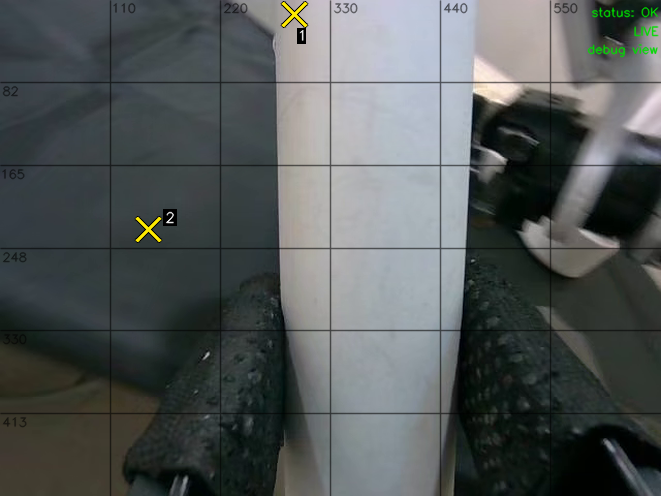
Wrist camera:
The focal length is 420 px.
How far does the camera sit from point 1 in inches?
2.7 in
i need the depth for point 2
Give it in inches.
7.6 in
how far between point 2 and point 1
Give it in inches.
6.0 in
